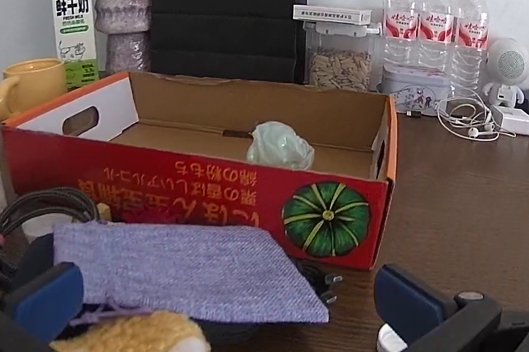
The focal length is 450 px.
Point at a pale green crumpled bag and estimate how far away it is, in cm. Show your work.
Position in the image: (280, 143)
Edges: (251, 141), (314, 149)
Size in the image = √((314 − 251)² + (149 − 141)²) = 64 px
Actual size ≈ 5.4 cm
Depth = focal length × actual size / size in the image = 450 × 5.4 / 64 = 38.0 cm
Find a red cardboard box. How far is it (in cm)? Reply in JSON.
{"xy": [170, 184], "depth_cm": 31.7}
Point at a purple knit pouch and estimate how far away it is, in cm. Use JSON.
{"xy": [193, 268], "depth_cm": 24.3}
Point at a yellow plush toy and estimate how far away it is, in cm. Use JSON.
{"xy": [138, 346], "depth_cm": 16.7}
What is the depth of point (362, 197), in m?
0.274
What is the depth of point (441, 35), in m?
0.653
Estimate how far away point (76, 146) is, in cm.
33.4
